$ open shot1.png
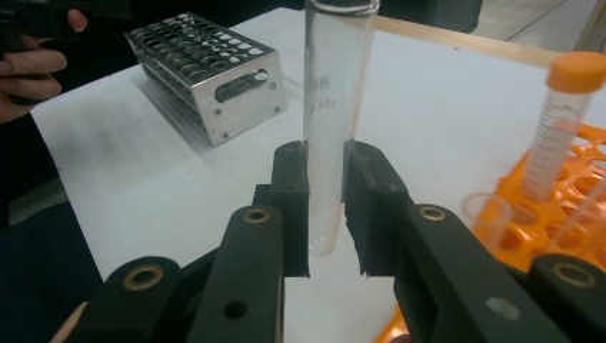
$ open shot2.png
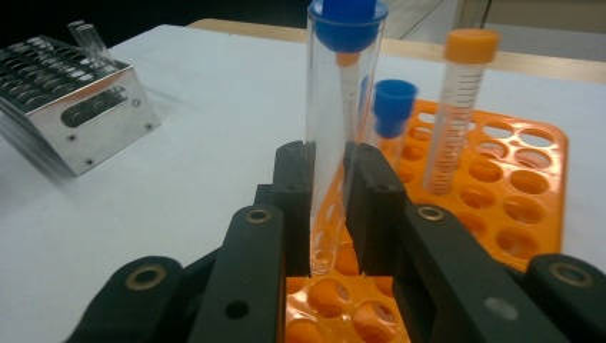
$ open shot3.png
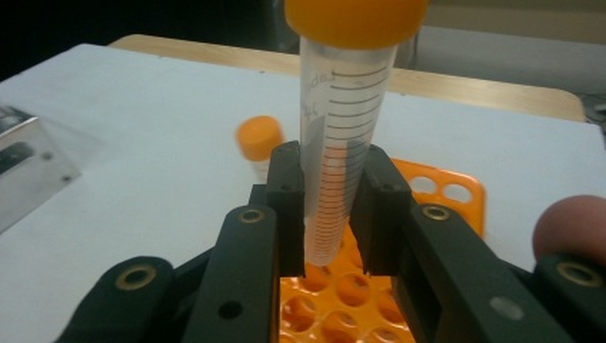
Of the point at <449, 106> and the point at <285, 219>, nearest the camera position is the point at <285, 219>.
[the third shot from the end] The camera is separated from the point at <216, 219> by 26.9 centimeters.
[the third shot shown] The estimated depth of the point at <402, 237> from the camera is 7.9 centimeters.
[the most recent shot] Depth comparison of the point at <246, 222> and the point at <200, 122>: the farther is the point at <200, 122>.
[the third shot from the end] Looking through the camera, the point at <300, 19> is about 60.0 centimeters away.
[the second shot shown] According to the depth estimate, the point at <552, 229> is 15.2 centimeters from the camera.
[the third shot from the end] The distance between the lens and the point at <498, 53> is 45.5 centimeters.
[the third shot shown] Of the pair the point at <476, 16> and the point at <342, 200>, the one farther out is the point at <476, 16>.
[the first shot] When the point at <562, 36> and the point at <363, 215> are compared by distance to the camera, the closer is the point at <363, 215>.
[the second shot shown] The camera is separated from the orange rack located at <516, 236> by 15.2 centimeters.
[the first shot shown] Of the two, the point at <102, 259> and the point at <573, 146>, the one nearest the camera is the point at <573, 146>.
